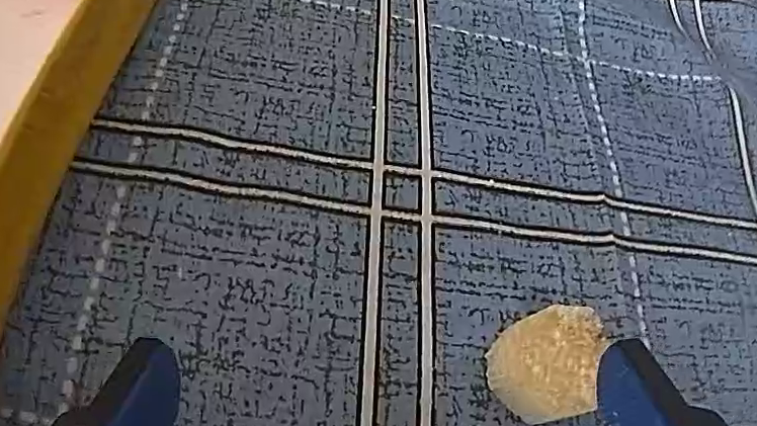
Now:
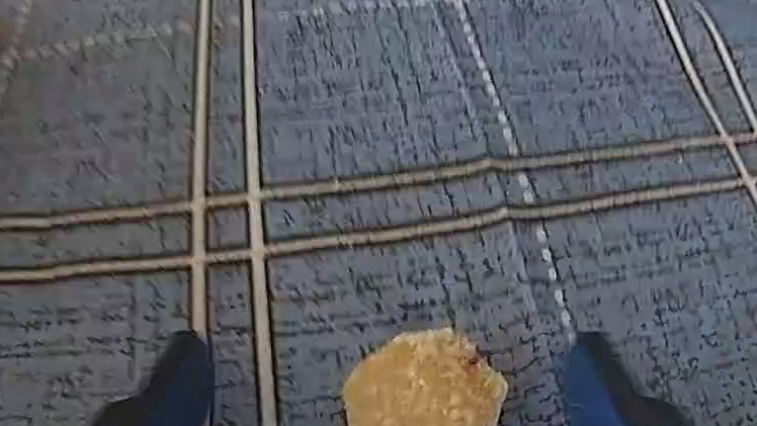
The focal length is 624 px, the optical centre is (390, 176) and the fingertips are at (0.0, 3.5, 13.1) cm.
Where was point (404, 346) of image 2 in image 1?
[554, 314]
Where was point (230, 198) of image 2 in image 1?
[406, 169]
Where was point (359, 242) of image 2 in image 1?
[505, 231]
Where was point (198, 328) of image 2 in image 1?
[372, 269]
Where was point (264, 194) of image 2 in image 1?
[434, 174]
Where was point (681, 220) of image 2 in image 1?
[725, 277]
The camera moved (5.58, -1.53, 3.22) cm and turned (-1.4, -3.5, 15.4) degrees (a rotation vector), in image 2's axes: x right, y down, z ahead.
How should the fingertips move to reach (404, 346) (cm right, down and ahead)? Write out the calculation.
Match in image 1: (554, 314)
Lens distortion: small
With the camera's turn undone = (554, 314) rotated by (1.4, 3.5, -15.4) degrees = (624, 247)
Disparity in x = 624 - 404 = 220 px
Pixels from centre = 624 - 390 = 234 px
Depth = (focal length * move right - pixels from centre * move ahead) / disparity = (624 * 5.58 - 234 * 3.22) / 220 = (3481.92 - 753.48) / 220 = 2728.44 / 220 = 12.4 cm
Right of the camera = (x - centre x) * depth / focal length = (404 - 390) * 12.4 / 624 = 0.3 cm
Down from the camera = (y - centre y) * depth / focal length = (346 - 176) * 12.4 / 624 = 3.4 cm
From the fingertips = (right, down, depth) - fingertips = (0.3, 3.4, 12.4) - (0.0, 3.5, 13.1) = (0.3, -0.1, -0.7) cm
Is that point where the fingertips would close? yes
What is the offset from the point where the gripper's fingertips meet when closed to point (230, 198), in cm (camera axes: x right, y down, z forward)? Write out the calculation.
Match in image 1: (406, 169)
Lens distortion: small
With the camera's turn undone = (406, 169) rotated by (1.4, 3.5, -15.4) degrees = (439, 145)
Disparity in x = 439 - 230 = 209 px
Pixels from centre = 439 - 390 = 49 px
Depth = (focal length * move right - pixels from centre * move ahead) / disparity = (624 * 5.58 - 49 * 3.22) / 209 = (3481.92 - 157.78) / 209 = 3324.14 / 209 = 15.9 cm
Right of the camera = (x - centre x) * depth / focal length = (230 - 390) * 15.9 / 624 = -4.1 cm
Down from the camera = (y - centre y) * depth / focal length = (198 - 176) * 15.9 / 624 = 0.6 cm
From the fingertips = (right, down, depth) - fingertips = (-4.1, 0.6, 15.9) - (0.0, 3.5, 13.1) = (-4.1, -2.9, 2.8) cm
Is that point where the fingertips would close? no
